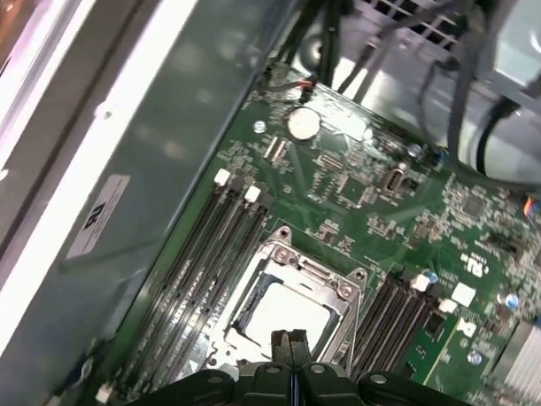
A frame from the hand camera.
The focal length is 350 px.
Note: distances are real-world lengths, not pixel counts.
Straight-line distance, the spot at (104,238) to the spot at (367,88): 196 mm.
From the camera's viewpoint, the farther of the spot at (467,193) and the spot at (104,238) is the spot at (467,193).
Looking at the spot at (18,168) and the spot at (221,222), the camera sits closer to the spot at (18,168).
